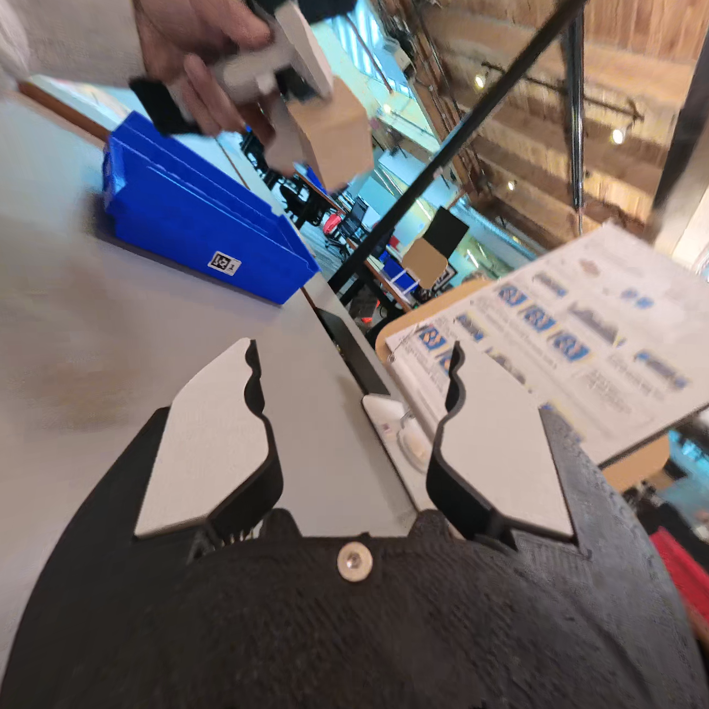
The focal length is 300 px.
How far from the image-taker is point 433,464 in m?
0.074

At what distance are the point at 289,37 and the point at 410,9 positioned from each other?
6197 millimetres

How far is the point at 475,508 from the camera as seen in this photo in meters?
0.065

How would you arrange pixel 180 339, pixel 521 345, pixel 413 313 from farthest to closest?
pixel 413 313, pixel 521 345, pixel 180 339

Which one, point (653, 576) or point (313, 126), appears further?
point (313, 126)

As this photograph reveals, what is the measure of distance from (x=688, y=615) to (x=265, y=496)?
5.914 ft

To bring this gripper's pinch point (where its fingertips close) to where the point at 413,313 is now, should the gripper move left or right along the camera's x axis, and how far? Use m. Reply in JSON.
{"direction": "right", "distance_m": 0.099}

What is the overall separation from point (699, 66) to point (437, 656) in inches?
117.81

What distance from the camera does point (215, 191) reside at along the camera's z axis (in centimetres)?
54.5

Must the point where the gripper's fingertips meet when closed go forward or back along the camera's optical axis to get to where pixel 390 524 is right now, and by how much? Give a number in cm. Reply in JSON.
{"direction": "forward", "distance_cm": 21.2}

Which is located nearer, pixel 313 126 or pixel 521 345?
pixel 313 126

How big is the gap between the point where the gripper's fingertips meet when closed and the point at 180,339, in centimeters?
26.4

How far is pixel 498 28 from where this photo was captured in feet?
11.457

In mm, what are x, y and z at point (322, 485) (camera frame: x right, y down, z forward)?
(-35, 143, 324)

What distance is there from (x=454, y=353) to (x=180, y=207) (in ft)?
1.306

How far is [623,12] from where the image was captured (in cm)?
246.8

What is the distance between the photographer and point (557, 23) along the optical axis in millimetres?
721

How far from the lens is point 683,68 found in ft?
7.907

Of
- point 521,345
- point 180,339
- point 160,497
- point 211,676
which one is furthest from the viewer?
point 521,345

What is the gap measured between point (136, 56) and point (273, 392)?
312 mm

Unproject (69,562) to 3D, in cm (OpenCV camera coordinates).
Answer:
(-5.1, 3.7, 5.3)

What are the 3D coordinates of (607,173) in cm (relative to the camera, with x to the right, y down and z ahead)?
(314.2, -225.6, 369.7)

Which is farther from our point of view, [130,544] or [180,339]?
[180,339]

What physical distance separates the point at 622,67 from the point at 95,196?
4287mm

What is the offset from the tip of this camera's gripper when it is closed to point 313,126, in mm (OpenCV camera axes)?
(-25, -130, 34)

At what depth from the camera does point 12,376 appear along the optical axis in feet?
0.649

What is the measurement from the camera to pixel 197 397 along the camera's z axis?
0.091m
